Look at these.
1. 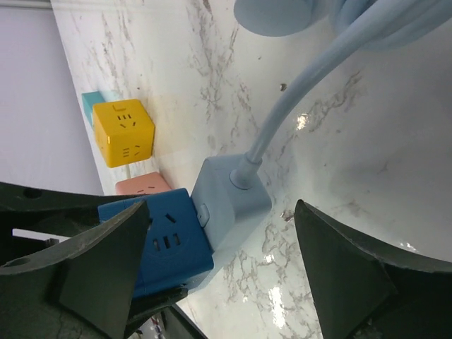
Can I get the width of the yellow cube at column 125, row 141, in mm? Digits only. 76
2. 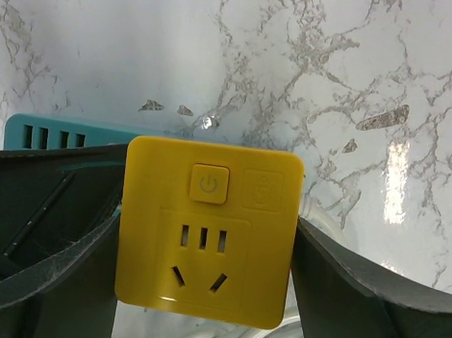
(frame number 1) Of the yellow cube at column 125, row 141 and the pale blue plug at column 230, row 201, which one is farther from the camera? yellow cube
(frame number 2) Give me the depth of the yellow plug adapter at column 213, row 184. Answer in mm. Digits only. 124
